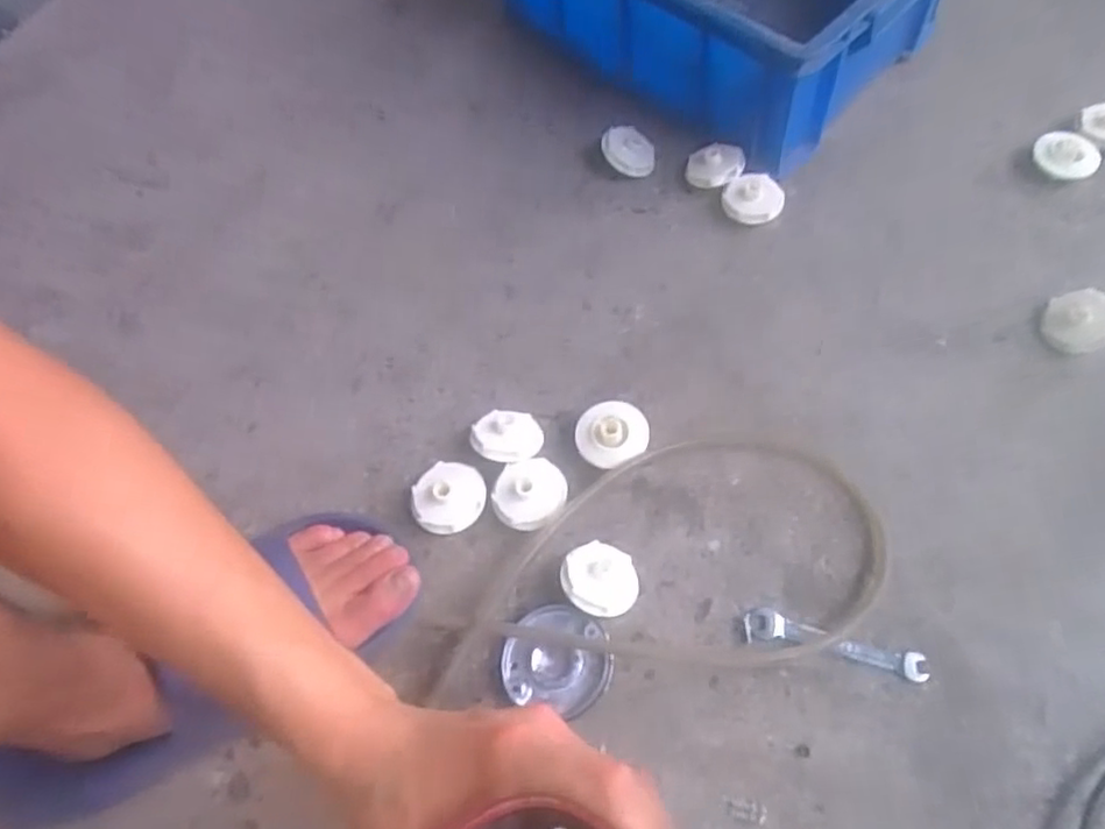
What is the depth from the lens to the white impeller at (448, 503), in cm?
55.2
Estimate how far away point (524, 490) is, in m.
0.534
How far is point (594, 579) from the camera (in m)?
0.502
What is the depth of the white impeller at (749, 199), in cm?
66.9
